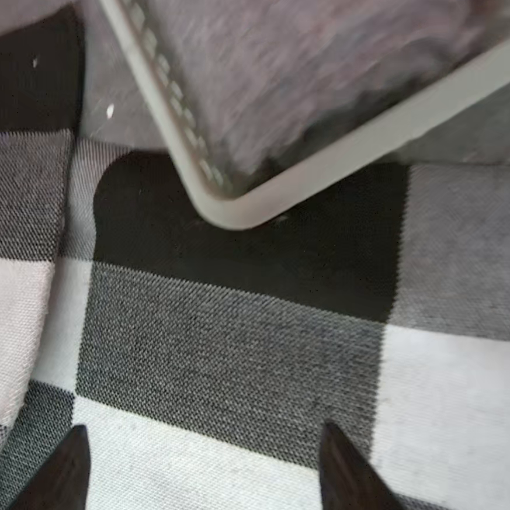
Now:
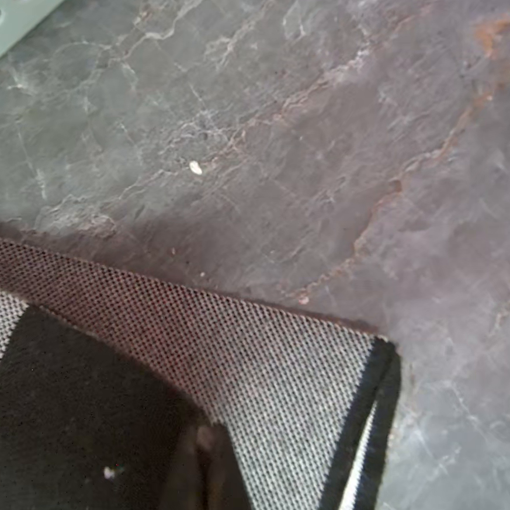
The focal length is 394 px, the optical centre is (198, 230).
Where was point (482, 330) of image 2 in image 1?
out of view
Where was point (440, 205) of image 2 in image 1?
out of view
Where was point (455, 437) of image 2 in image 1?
out of view
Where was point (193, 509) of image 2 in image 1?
on the gripper
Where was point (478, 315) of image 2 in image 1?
out of view
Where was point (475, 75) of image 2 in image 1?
out of view
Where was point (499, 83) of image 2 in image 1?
out of view
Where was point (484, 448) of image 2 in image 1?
out of view
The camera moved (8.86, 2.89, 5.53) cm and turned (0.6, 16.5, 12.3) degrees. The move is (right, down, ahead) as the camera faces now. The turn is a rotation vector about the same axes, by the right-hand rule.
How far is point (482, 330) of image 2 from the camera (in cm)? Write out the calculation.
Same point in image 1: out of view, so can't triangulate
Estimated depth ~ 15.2 cm
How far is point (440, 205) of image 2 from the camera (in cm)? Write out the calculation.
Same point in image 1: out of view, so can't triangulate
Estimated depth ~ 15.6 cm
